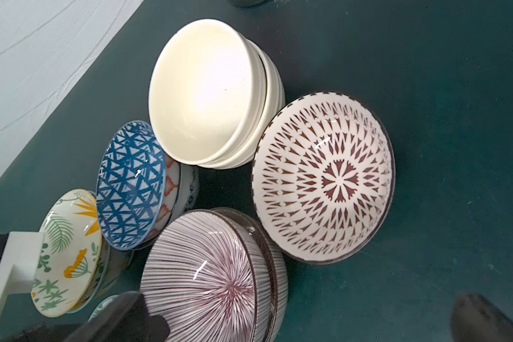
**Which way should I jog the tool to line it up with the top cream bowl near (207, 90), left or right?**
Left

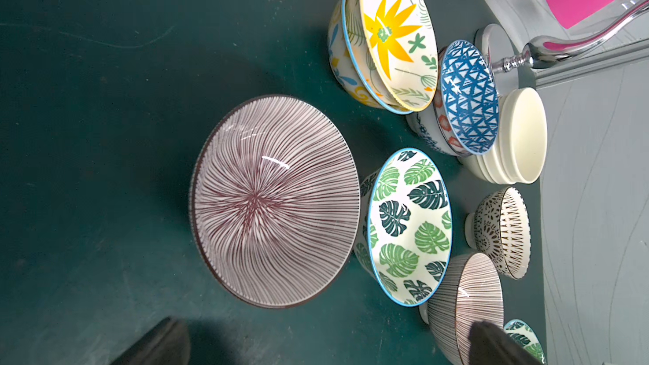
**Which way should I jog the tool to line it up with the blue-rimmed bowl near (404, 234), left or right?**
Right

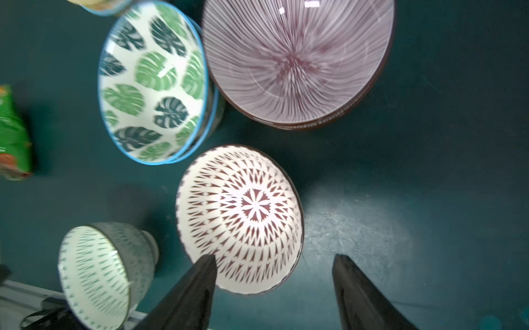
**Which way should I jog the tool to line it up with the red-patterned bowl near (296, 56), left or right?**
Right

